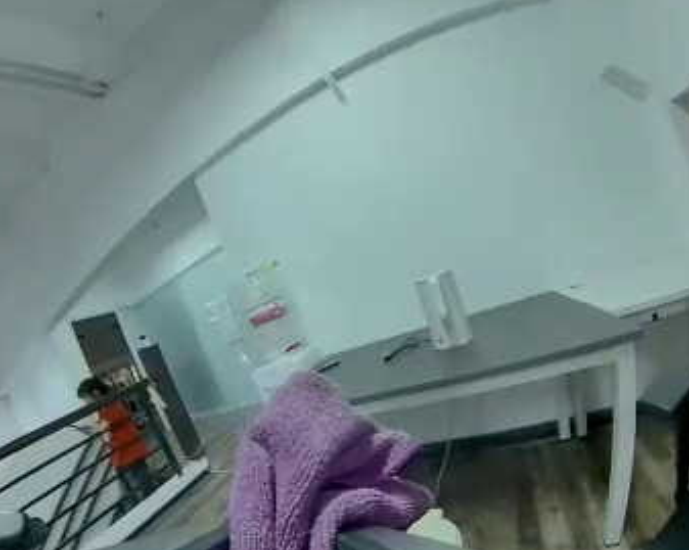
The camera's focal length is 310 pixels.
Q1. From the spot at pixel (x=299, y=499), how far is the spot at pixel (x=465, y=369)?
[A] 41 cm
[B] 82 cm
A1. B

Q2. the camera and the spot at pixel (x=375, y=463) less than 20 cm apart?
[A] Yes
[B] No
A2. A

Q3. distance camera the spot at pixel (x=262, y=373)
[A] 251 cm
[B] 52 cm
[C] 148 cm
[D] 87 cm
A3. C

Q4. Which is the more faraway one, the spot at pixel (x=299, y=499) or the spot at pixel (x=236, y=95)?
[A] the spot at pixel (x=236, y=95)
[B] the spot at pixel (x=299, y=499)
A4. A

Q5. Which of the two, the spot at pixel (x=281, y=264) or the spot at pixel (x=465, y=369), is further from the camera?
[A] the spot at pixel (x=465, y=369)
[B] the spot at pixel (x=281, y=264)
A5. B

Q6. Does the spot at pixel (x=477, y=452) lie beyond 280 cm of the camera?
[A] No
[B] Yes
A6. A

